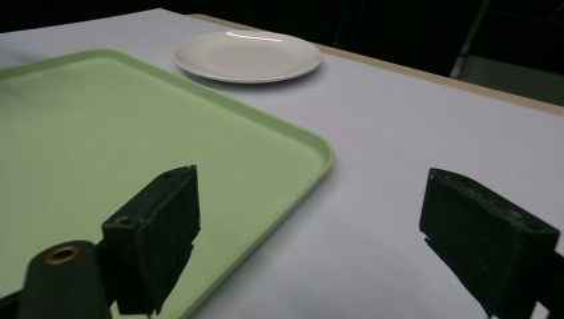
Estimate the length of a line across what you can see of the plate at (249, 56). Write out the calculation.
Actual size ≈ 19.7 cm
Edges: (176, 57), (322, 57)
Size in pixels = 322 − 176 = 146 px
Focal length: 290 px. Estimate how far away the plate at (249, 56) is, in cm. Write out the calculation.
Distance from the camera = focal length × actual size / size in pixels = 290 × 19.7 / 146 = 39.1 cm
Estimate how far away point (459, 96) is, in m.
0.35
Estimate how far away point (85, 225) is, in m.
0.19
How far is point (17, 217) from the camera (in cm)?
19.1
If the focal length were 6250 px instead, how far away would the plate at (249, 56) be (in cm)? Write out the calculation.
Distance from the camera = focal length × actual size / size in pixels = 6250 × 19.7 / 146 = 843.3 cm
